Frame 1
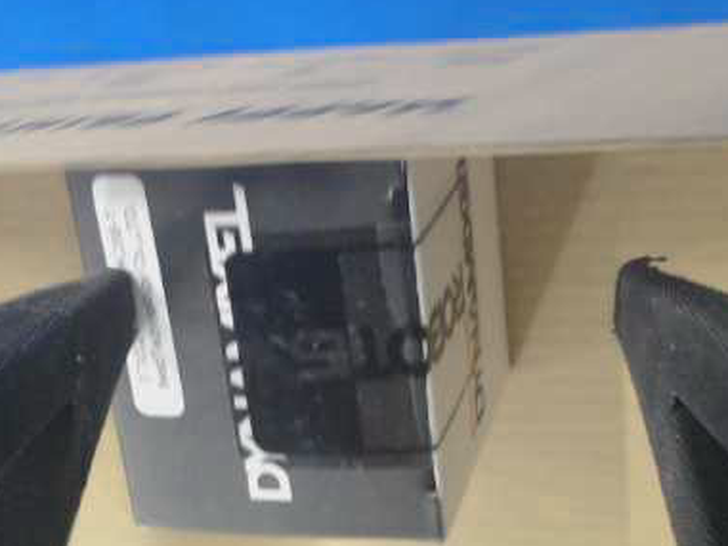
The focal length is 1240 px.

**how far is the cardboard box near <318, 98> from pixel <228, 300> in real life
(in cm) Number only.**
2.9

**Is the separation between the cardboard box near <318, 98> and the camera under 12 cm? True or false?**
false

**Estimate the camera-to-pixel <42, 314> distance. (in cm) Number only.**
12.8

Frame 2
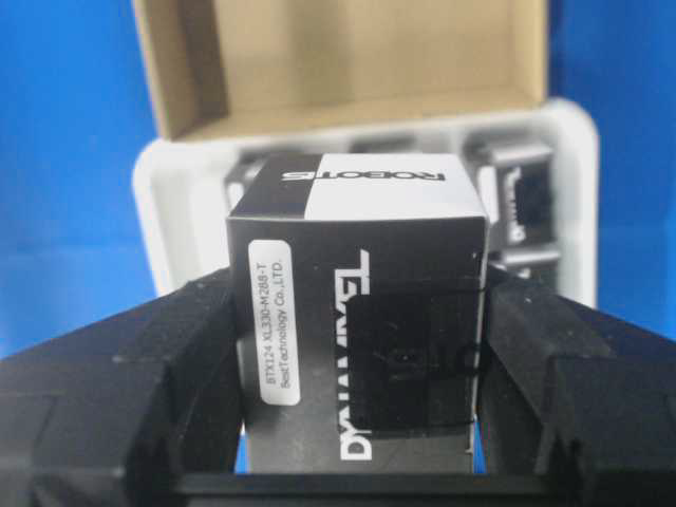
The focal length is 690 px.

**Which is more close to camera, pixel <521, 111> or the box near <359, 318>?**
box near <359, 318>

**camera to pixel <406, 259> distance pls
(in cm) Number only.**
11.9

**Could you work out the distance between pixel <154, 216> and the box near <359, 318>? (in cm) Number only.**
34.8

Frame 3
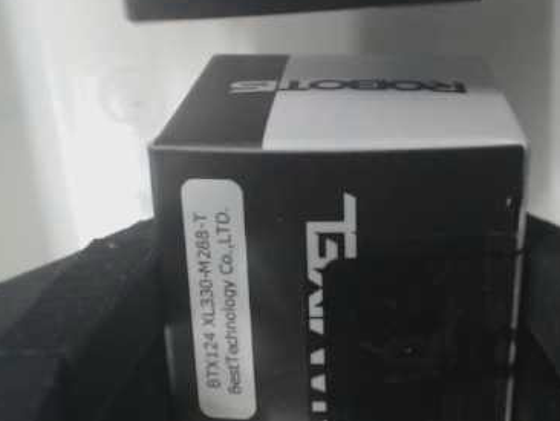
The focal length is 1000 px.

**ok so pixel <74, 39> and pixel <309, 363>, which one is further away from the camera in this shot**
pixel <74, 39>

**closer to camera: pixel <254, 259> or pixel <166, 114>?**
pixel <254, 259>

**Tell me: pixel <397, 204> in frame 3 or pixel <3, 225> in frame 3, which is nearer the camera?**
pixel <397, 204> in frame 3

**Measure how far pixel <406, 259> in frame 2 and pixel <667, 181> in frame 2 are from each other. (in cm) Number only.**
40.9

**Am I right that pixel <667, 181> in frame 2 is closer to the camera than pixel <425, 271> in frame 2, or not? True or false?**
false

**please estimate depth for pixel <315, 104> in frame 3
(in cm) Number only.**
13.0

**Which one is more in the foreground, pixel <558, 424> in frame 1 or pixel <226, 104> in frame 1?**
pixel <226, 104> in frame 1

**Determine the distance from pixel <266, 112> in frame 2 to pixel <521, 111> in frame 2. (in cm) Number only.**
16.5

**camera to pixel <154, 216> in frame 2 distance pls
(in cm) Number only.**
44.8

